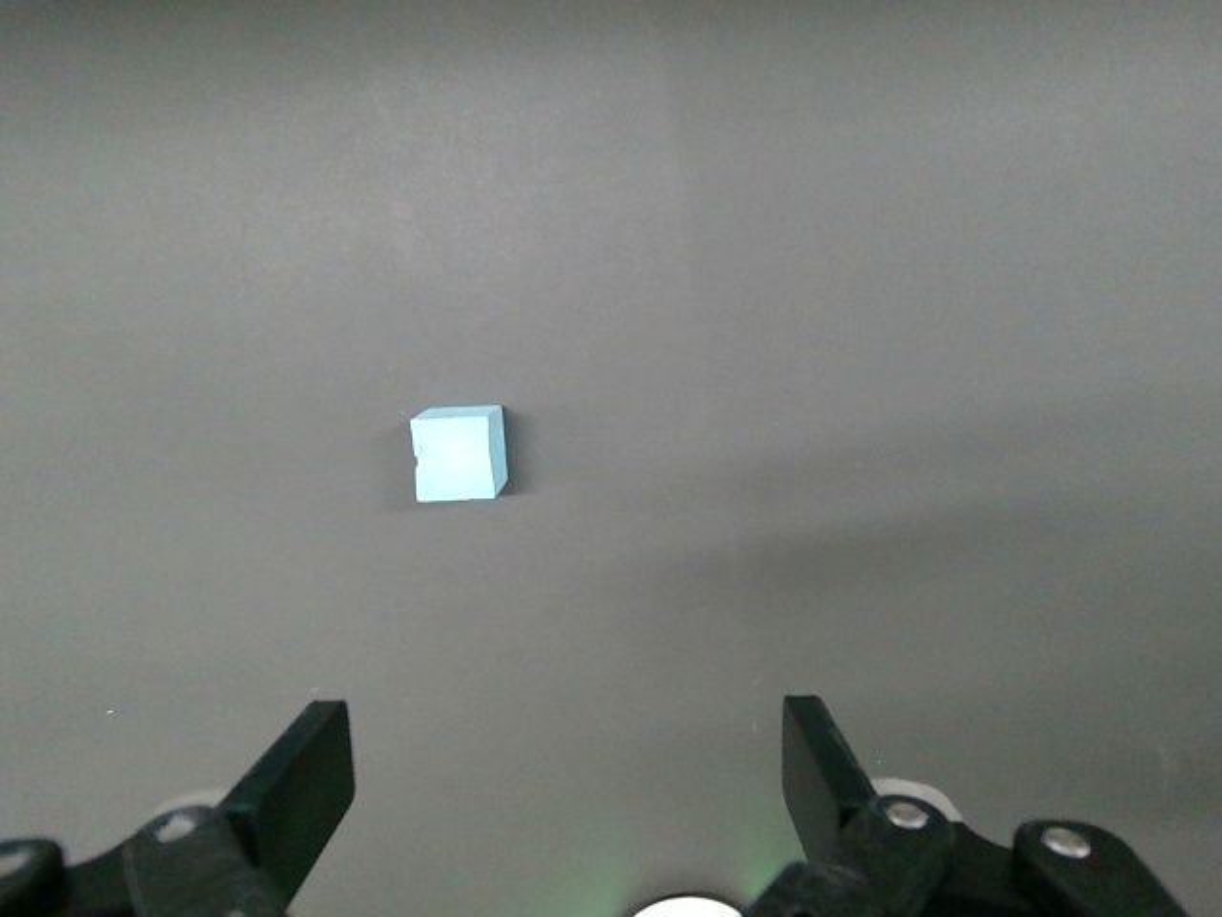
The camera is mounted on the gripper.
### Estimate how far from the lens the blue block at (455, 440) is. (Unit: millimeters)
Estimated at 536 millimeters.

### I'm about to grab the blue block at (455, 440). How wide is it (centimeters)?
Around 7 centimeters across.

